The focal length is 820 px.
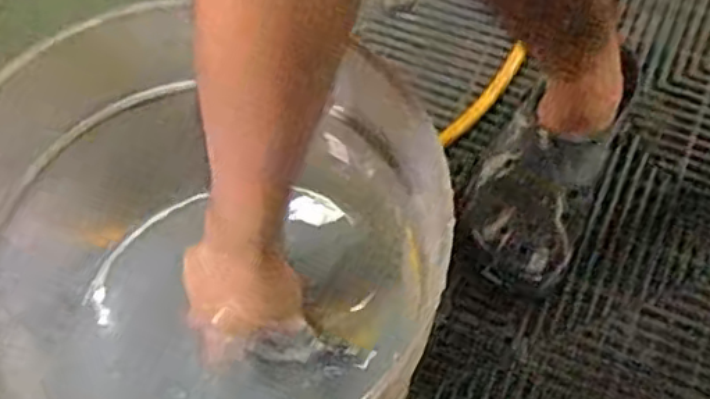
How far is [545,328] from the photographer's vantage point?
0.727m

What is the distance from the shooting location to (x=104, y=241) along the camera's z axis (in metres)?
0.644

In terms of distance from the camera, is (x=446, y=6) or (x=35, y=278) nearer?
(x=35, y=278)

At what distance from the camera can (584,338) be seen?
2.368 feet

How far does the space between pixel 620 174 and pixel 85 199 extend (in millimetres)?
496

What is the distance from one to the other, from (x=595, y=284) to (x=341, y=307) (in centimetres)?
25.1

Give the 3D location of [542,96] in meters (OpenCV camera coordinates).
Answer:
(0.176, -0.095, 0.776)

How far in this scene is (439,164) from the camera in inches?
18.35

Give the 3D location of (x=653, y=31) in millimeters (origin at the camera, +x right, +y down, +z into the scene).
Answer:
(316, -176, 881)

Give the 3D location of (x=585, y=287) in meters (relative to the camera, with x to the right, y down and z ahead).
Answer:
(0.211, 0.081, 0.746)

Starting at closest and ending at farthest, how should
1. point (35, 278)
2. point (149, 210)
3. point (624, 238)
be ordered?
point (35, 278)
point (149, 210)
point (624, 238)

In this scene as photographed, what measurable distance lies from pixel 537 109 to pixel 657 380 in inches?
10.55

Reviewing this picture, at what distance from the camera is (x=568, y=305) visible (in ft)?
2.422

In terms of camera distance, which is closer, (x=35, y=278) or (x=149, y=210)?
(x=35, y=278)

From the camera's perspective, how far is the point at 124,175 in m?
0.629

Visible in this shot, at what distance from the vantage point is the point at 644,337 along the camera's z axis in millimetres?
720

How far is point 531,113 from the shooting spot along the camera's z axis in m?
0.783

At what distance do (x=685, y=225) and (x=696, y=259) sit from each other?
0.114 feet

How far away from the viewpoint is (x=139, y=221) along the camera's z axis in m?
0.663

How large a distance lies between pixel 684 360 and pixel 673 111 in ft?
0.857

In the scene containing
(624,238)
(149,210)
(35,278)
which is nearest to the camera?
(35,278)

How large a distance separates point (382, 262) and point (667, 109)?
371 mm

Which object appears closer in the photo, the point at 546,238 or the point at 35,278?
the point at 35,278
